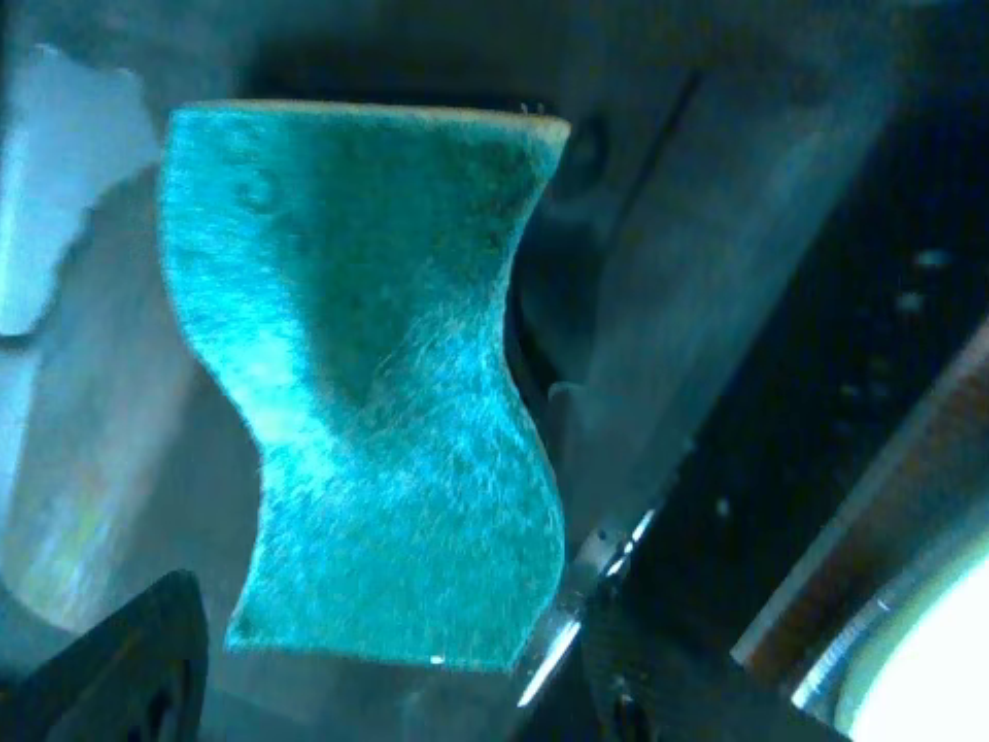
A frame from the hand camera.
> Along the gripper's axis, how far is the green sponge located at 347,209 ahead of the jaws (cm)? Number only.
4.3
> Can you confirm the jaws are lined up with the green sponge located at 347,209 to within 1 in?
no
